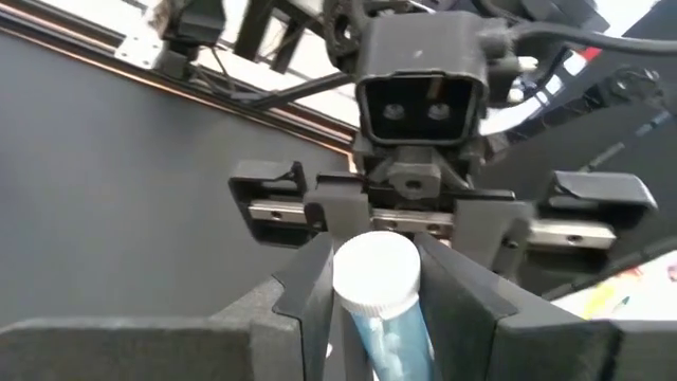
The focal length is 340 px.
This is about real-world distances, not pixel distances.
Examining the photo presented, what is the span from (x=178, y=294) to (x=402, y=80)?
1.164 feet

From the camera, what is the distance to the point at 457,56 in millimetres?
122

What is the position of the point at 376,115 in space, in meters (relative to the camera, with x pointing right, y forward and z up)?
(0.014, 0.141, 0.032)

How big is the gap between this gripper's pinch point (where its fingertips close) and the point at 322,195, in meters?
0.052

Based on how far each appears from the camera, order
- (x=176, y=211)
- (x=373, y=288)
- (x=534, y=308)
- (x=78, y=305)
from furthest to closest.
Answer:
(x=176, y=211) → (x=78, y=305) → (x=373, y=288) → (x=534, y=308)

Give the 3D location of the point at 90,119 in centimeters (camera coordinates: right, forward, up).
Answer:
(-33.6, 45.4, 10.0)

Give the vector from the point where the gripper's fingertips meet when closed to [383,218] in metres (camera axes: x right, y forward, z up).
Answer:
(0.009, 0.046, 0.008)

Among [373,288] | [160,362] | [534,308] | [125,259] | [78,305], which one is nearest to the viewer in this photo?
[160,362]

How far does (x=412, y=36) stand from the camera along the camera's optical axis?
129 millimetres

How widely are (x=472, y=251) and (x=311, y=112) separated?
1.926ft

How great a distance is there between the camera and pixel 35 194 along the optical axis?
36.6cm

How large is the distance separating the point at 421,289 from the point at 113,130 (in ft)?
1.662

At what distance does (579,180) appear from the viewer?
15.3 centimetres

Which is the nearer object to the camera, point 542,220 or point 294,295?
point 294,295

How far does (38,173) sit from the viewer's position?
381 mm

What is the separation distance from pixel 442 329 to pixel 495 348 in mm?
25

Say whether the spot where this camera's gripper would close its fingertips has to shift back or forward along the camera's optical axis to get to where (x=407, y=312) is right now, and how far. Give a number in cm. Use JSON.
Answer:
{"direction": "back", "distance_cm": 2.3}

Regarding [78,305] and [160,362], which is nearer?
[160,362]

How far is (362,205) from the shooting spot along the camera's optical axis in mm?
149

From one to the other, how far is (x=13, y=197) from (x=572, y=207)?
0.490 metres

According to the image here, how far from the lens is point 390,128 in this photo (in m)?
0.145

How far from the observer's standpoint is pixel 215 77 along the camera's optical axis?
603 mm

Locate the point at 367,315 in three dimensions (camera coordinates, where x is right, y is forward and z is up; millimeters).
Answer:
(6, 84, -30)

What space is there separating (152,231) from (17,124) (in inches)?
8.03

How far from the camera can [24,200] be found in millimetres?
358

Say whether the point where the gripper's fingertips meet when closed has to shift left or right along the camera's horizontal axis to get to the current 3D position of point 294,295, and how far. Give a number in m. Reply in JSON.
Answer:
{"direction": "left", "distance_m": 0.019}

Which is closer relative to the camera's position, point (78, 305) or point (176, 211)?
point (78, 305)
